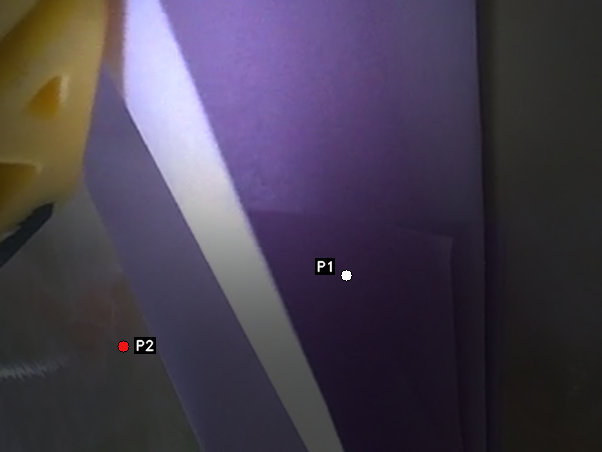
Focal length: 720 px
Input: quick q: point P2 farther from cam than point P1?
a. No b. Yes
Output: b
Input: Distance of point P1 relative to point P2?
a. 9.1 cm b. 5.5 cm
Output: a
